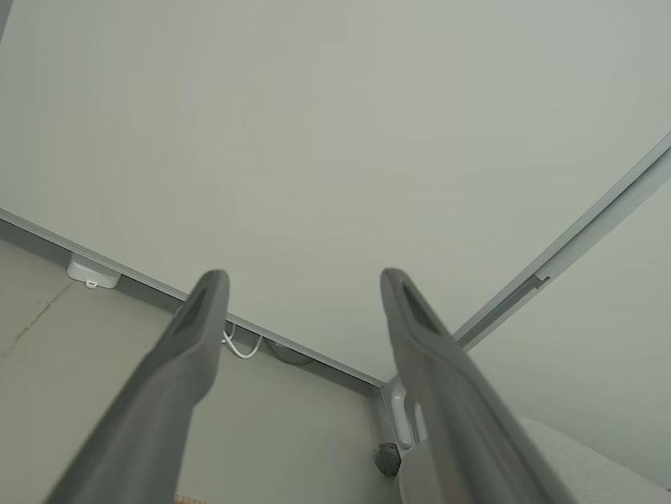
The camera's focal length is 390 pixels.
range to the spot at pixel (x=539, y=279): 32.8 in
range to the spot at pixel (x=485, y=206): 28.8 in
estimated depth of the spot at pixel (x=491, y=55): 23.6 in
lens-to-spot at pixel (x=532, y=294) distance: 33.4 in
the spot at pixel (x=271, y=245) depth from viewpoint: 28.9 in
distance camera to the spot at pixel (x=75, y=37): 21.0 in
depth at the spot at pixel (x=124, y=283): 31.6 in
